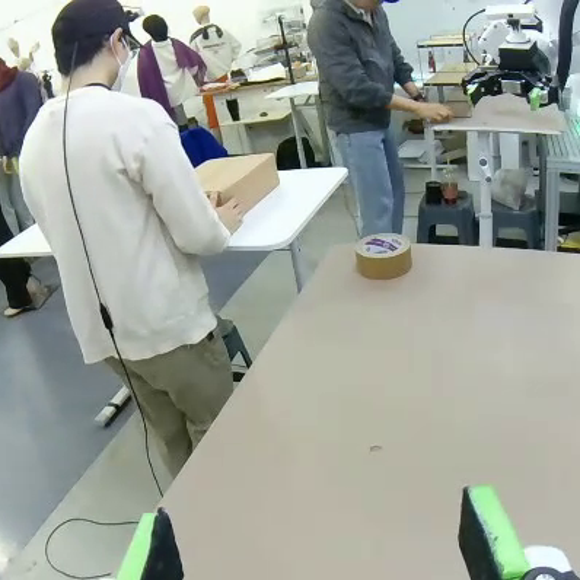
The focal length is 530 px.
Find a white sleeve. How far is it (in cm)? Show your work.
Location: (185, 210)
Endpoints: (151, 197), (196, 174)
Apparent span = √((196 − 151)² + (197 − 174)²) = 51 px
Actual span ≈ 9.3 cm
Depth = focal length × actual span ÷ apparent span = 530 × 9.3 ÷ 51 = 96.6 cm
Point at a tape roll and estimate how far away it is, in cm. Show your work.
Location: (382, 255)
Endpoints: (356, 257), (411, 257)
Apparent span = 411 − 356 = 55 px
Actual span ≈ 10.7 cm
Depth = focal length × actual span ÷ apparent span = 530 × 10.7 ÷ 55 = 103.1 cm
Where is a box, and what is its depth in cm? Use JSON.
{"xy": [247, 178], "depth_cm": 142.1}
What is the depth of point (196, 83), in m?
4.11
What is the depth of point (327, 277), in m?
1.04
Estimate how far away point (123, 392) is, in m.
2.26
